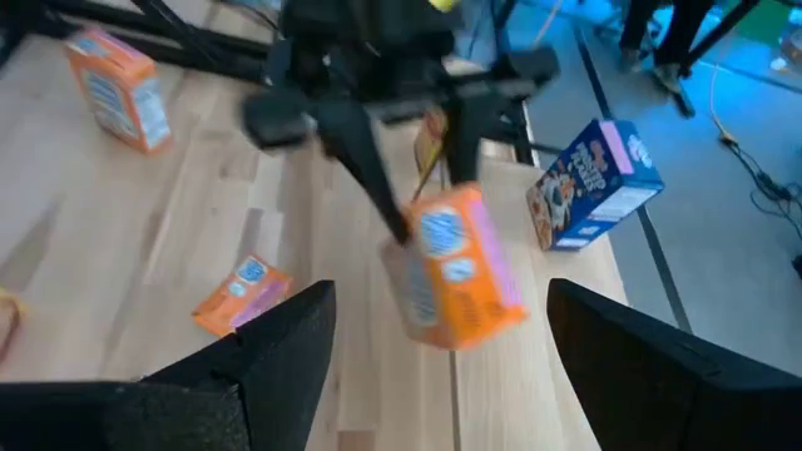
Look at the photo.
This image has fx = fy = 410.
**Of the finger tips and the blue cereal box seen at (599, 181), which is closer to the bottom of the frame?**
the finger tips

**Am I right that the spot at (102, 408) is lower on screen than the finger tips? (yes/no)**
yes

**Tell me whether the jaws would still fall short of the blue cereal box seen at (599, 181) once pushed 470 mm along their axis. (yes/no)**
no

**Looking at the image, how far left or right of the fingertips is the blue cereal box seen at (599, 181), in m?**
right by 0.150

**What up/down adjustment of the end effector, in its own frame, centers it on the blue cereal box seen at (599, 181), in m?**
down by 0.029

